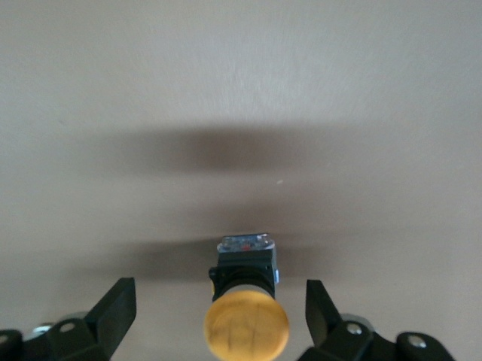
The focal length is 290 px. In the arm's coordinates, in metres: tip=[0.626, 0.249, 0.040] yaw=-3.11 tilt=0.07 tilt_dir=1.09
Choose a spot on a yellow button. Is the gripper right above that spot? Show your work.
Yellow button: pixel (246, 327)
Going straight down, the gripper lands at: (223, 287)
Offset right in the image ≈ 0.013 m
Offset up in the image ≈ 0.002 m
Image right, in the arm's axes = (cos(yaw), sin(yaw)) = (cos(-3.11), sin(-3.11)) = (-1.000, -0.032)
Image up, in the arm's axes = (-sin(yaw), cos(yaw)) = (0.032, -1.000)
Move = offset right × image right + offset up × image up = 0.013 × (-1.000, -0.032) + 0.002 × (0.032, -1.000) = (-0.013, -0.002) m
Target = tip + move = (0.626, 0.249) + (-0.013, -0.002) = (0.613, 0.247) m
Distance to move = √((-0.013)² + (-0.002)²) = 0.013 m
Lined up (within 0.02 m)? 0.013 < 0.02, so yes
